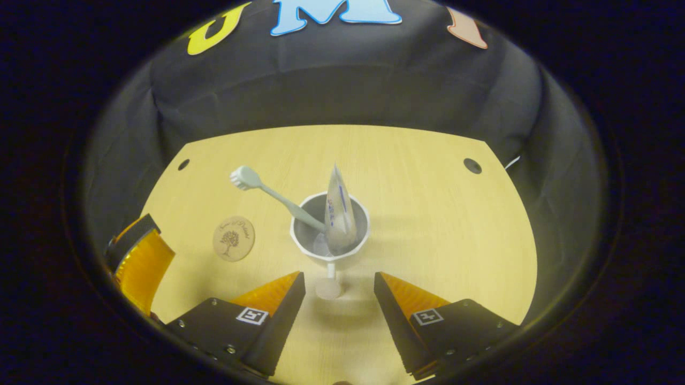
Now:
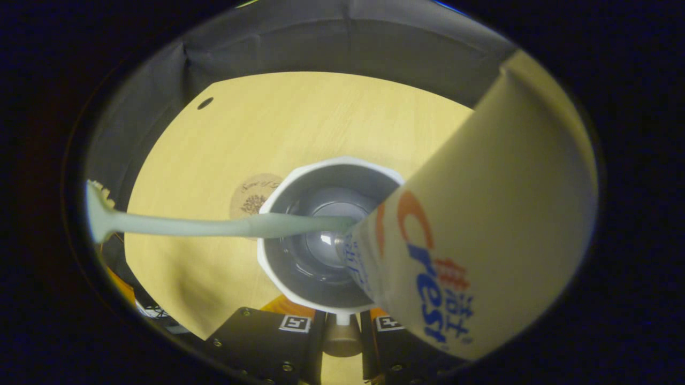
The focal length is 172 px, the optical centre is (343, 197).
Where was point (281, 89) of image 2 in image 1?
[239, 149]
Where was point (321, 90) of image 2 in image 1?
[269, 146]
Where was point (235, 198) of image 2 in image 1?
[215, 235]
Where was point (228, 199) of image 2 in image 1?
[211, 237]
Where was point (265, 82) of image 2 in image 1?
[227, 143]
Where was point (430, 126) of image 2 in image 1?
[353, 155]
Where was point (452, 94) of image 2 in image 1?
[380, 119]
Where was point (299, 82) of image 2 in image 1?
[252, 141]
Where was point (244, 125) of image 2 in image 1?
[216, 182]
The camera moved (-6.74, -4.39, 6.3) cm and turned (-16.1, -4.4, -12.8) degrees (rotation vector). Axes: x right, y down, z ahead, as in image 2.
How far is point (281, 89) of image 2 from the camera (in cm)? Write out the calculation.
Match in image 1: (239, 149)
Lens distortion: too large to triangulate
Depth by eye ~ 27.2 cm
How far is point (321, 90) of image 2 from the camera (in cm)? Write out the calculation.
Match in image 1: (269, 146)
Lens distortion: too large to triangulate
Depth by eye ~ 26.8 cm
